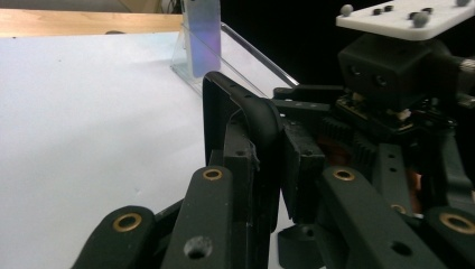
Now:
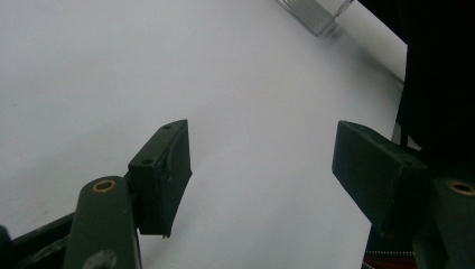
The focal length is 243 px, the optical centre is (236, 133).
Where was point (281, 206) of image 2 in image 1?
out of view
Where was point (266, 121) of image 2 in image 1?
out of view
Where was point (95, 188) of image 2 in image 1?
on the gripper
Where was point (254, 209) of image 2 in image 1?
out of view
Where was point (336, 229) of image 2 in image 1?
out of view
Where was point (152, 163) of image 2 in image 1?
on the gripper
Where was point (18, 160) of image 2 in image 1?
out of view
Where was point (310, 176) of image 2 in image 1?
out of view
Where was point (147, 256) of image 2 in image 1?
out of view
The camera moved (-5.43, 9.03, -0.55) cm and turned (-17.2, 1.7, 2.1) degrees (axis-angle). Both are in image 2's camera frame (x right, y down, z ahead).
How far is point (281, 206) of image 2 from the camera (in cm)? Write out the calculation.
Same point in image 1: out of view, so can't triangulate
Depth ≈ 18.2 cm
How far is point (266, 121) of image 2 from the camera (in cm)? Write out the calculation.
Same point in image 1: out of view, so can't triangulate
Depth ≈ 21.8 cm
